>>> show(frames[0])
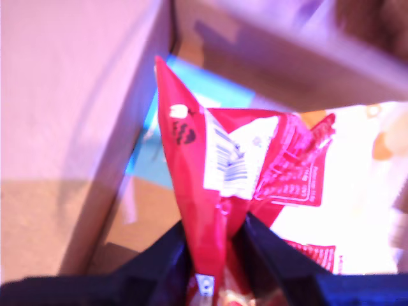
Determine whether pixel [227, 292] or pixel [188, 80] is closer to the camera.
Pixel [227, 292]
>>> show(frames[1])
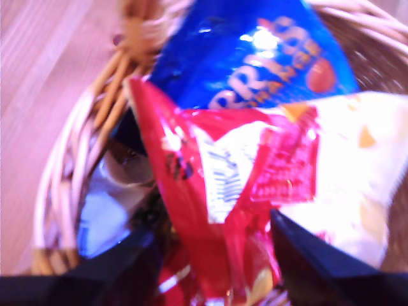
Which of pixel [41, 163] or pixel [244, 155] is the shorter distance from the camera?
Pixel [244, 155]
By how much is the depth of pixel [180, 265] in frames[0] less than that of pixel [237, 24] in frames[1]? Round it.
4 cm
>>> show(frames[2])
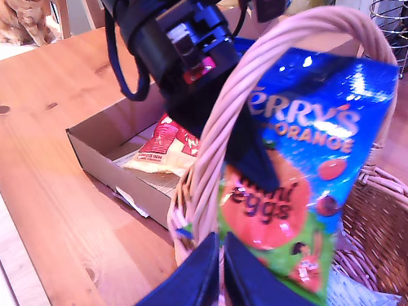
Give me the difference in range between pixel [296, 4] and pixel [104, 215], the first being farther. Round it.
30 cm
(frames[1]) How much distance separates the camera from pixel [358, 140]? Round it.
15 cm
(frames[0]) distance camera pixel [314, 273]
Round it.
8 cm
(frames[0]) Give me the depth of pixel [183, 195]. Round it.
9 cm
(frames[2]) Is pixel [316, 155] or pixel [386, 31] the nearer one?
Pixel [316, 155]
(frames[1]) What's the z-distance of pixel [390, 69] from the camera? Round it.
17 cm
